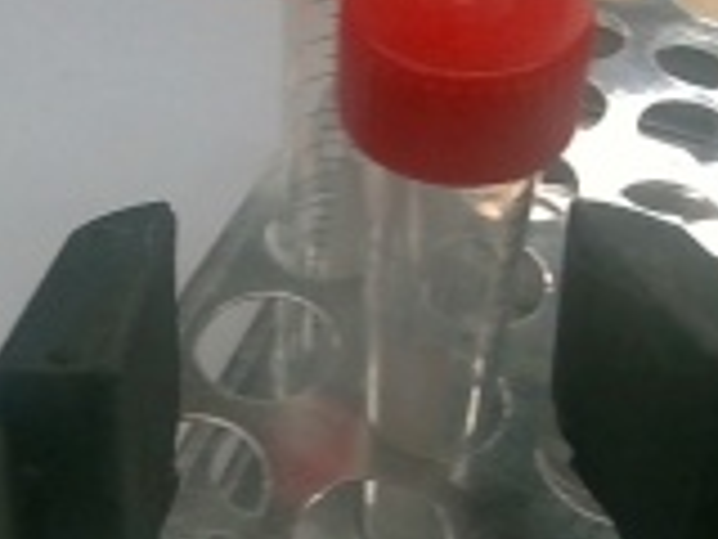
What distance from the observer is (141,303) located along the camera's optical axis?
8.6cm

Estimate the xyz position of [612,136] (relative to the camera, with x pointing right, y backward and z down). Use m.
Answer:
(0.043, -0.170, -0.022)

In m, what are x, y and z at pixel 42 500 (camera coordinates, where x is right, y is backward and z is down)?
(-0.025, -0.076, 0.018)

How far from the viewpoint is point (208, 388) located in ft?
0.415

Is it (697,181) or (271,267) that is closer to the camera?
(271,267)

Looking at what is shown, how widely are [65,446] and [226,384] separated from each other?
5.3 centimetres

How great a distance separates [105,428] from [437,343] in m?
0.042

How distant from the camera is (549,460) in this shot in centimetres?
12.3

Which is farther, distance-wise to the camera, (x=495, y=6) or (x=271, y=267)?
(x=271, y=267)

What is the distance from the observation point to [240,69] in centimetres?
29.9

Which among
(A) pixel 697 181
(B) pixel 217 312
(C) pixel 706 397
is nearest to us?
(C) pixel 706 397

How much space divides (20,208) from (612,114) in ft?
0.508

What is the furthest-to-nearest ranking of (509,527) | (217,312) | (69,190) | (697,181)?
1. (69,190)
2. (697,181)
3. (217,312)
4. (509,527)

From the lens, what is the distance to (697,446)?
0.252 feet

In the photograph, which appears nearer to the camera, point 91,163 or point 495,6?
point 495,6

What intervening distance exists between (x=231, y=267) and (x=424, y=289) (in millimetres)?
50

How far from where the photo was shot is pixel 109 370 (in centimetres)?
7.4

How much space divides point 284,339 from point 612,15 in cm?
10.5

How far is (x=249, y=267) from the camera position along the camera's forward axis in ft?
0.468

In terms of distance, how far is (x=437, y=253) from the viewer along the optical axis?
9.5 centimetres

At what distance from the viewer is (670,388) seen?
8.1 cm

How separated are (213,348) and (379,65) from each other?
6.5 cm

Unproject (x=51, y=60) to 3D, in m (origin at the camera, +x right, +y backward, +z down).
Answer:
(-0.095, -0.297, -0.064)
